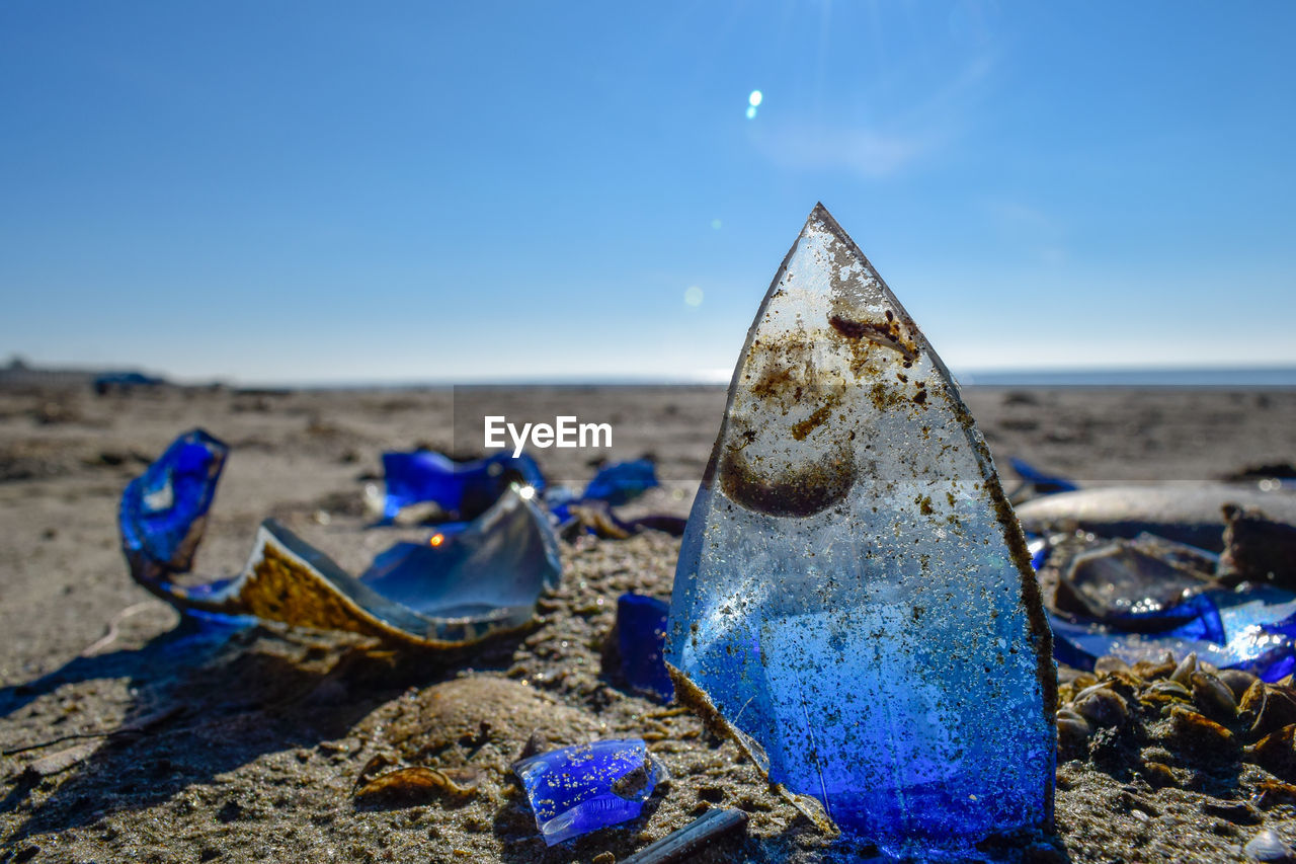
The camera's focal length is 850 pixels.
need distance point column 1219, row 694 to the large glass shard at column 864, row 575
Answer in a sentence. I'd say 6.3 centimetres.
depth from camera for the large glass shard at column 864, row 575
Tell me briefly. Around 11.2 centimetres.
Can you tell how far point column 1276, row 728 is from the camera? Answer in a sentence. The camera is 12.1 centimetres from point column 1276, row 728.
